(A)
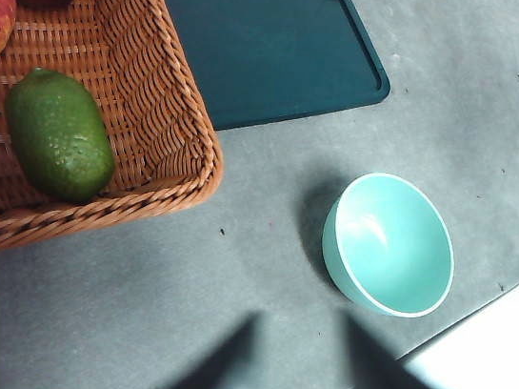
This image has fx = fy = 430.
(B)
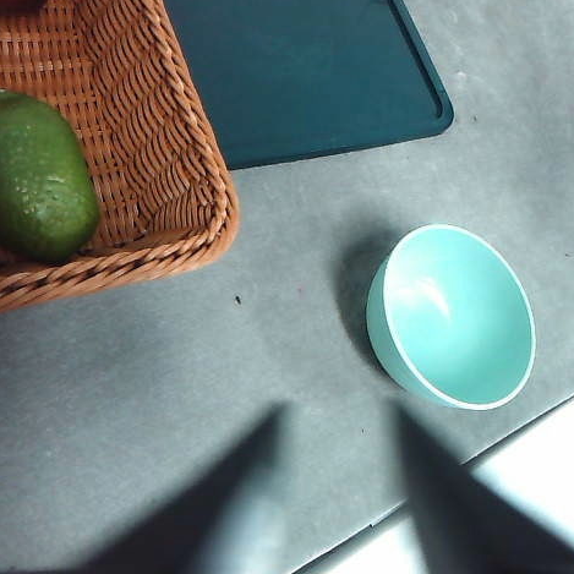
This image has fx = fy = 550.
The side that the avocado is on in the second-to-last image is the left.
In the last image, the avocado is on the left.
